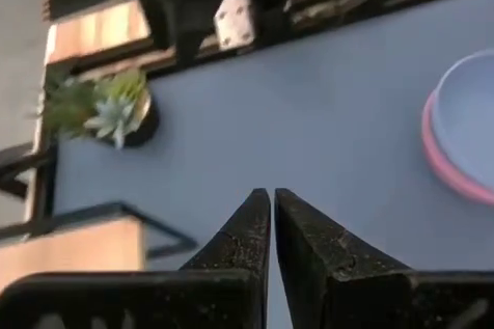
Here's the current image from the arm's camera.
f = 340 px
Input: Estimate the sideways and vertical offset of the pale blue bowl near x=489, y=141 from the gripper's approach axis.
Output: 27.9 centimetres right / 7.2 centimetres down
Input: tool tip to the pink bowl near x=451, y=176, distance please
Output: about 32.9 centimetres
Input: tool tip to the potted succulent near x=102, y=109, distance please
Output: about 38.3 centimetres
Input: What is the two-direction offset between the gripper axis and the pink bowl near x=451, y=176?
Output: 21.6 centimetres right / 9.8 centimetres down
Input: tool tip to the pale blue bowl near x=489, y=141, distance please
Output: about 39.4 centimetres
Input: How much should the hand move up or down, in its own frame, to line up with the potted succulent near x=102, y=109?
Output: 5.0 centimetres down
